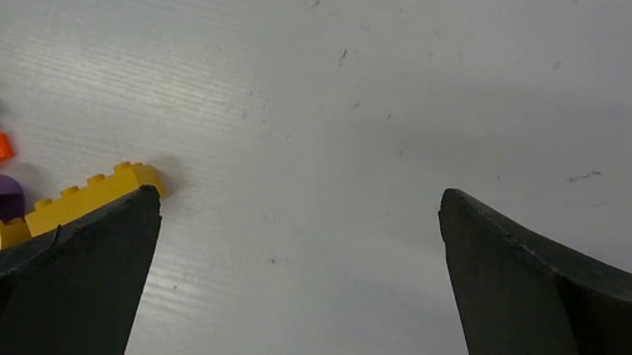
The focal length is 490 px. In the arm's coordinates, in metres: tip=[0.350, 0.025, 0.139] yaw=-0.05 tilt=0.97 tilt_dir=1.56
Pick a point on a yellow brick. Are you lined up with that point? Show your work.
Yellow brick: at (76, 202)
Where the gripper would land if it went straight down: (323, 192)
Gap right in the image ≈ -0.127 m
Gap up in the image ≈ -0.005 m
Image right, in the arm's axes = (cos(yaw), sin(yaw)) = (cos(-0.05), sin(-0.05)) = (0.999, -0.050)
Image up, in the arm's axes = (-sin(yaw), cos(yaw)) = (0.050, 0.999)
Move = gap right × image right + gap up × image up = -0.127 × (0.999, -0.050) + (-0.005) × (0.050, 0.999) = (-0.127, 0.001) m
Target = tip + move = (0.350, 0.025) + (-0.127, 0.001) = (0.223, 0.026) m
Length of the move = √((-0.127)² + 0.001²) = 0.127 m
Lined up (within 0.02 m)? 0.127 ≥ 0.02, so no
